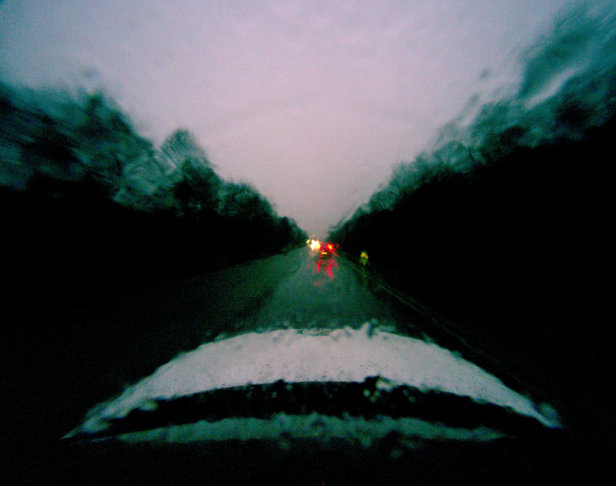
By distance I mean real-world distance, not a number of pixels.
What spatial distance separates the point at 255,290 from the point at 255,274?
3.76 meters

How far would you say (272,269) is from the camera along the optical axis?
12.7 meters

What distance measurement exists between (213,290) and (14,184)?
7863 mm

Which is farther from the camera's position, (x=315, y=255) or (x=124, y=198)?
(x=315, y=255)

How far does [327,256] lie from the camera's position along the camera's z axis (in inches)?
904

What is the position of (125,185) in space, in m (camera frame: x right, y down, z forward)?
(-10.77, -3.22, 13.32)

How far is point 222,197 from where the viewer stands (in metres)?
26.3

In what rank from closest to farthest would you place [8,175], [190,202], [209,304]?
1. [209,304]
2. [8,175]
3. [190,202]

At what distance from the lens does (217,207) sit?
25138mm

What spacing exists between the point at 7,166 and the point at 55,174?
6.31ft

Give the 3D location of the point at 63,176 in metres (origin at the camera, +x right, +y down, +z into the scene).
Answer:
(-9.96, -2.57, 9.23)

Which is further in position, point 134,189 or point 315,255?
point 315,255

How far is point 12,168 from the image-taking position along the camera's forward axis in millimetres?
7251

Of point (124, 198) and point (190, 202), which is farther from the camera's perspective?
point (190, 202)

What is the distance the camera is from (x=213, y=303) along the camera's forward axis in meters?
5.92

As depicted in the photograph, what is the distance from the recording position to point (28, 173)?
25.8 feet

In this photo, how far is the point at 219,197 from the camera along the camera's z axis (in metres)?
26.1

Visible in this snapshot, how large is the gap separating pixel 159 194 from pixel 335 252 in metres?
15.3

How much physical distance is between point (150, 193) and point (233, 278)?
10.3 metres

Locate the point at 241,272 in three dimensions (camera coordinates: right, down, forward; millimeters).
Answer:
(-3730, 1574, 12109)

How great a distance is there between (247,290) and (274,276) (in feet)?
9.91

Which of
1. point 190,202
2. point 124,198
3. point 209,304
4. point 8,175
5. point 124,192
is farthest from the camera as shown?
point 190,202

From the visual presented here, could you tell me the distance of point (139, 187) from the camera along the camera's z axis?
13.2m
